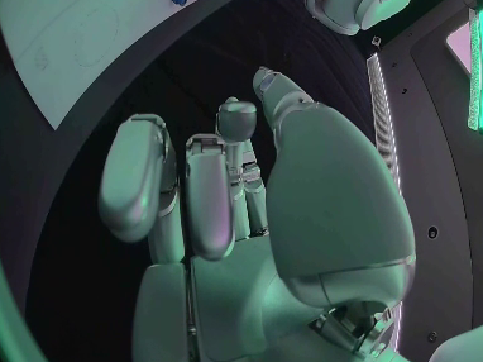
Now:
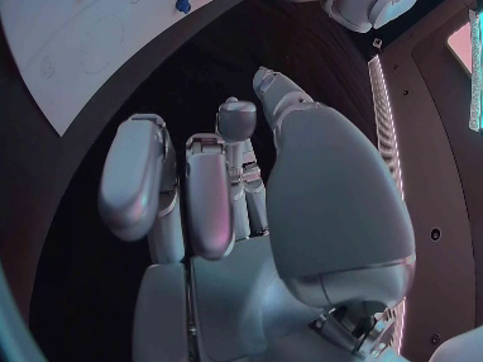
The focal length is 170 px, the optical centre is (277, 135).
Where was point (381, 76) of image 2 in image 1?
[379, 75]
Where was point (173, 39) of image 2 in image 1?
[170, 33]
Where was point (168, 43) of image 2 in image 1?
[165, 37]
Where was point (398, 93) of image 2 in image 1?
[397, 91]
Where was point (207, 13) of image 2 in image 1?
[204, 7]
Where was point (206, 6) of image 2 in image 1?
[203, 0]
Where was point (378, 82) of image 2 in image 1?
[377, 82]
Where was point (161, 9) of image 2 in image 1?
[156, 1]
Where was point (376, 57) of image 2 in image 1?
[374, 55]
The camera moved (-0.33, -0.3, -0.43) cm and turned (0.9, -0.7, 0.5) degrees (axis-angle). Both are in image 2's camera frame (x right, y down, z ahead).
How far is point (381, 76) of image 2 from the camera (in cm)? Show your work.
Match in image 1: (379, 75)
Lens distortion: too large to triangulate
Depth: about 224.3 cm
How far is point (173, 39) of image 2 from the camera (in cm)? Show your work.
Match in image 1: (170, 33)
Lens distortion: too large to triangulate
Depth: about 30.9 cm
